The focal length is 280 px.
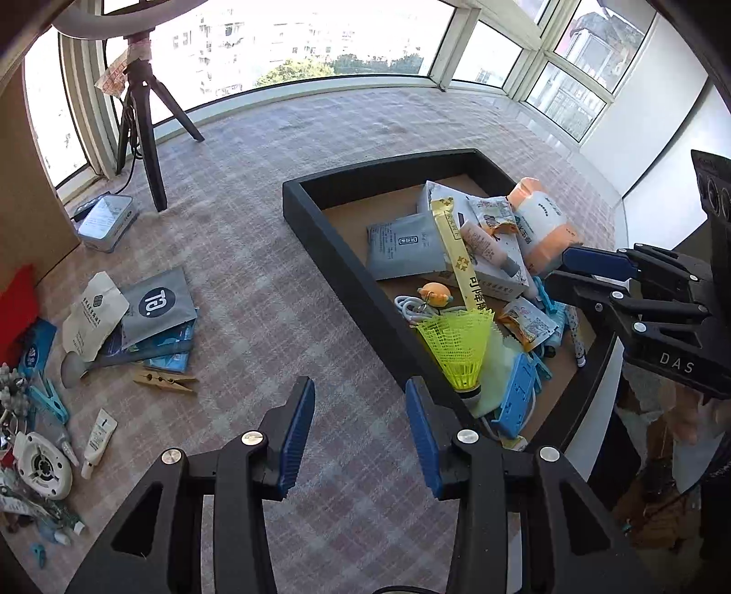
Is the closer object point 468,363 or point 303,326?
point 468,363

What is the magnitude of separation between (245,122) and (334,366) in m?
0.420

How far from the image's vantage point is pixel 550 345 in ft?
0.851

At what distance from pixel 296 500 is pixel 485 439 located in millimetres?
162

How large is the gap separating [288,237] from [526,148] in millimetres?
715

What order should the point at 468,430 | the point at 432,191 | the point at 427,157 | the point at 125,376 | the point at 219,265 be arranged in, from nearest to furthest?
the point at 468,430
the point at 125,376
the point at 219,265
the point at 432,191
the point at 427,157

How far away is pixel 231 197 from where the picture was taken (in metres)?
0.281

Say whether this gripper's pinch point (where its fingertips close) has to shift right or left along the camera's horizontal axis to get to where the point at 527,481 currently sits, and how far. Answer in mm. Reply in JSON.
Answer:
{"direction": "right", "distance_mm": 48}

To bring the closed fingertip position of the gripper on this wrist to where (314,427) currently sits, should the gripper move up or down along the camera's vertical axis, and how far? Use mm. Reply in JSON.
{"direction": "down", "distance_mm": 54}

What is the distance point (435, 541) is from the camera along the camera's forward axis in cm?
16.8

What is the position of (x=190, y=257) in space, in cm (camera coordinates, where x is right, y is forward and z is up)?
(-16.8, 23.6, 5.1)

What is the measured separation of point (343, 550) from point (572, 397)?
271 mm

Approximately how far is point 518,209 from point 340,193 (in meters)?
0.223

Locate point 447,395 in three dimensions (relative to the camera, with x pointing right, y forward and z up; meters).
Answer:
(0.059, 0.180, -0.058)

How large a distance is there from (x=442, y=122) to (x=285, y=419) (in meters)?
0.644

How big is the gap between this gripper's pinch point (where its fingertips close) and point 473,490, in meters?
0.081

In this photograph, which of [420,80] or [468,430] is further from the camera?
[420,80]

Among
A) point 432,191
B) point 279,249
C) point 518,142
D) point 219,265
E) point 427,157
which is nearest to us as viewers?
point 219,265

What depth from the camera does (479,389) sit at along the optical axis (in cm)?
20.4

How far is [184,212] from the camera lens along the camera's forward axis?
0.258m

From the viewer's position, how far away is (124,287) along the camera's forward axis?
206 millimetres

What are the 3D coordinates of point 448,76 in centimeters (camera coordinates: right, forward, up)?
(27.2, 61.8, 72.6)

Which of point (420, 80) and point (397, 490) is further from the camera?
point (420, 80)

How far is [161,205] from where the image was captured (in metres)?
0.249

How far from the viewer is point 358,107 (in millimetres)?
452

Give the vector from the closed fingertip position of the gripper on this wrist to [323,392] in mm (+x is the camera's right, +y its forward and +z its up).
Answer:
(-29, 81, -30)

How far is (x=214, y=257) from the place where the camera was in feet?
0.795
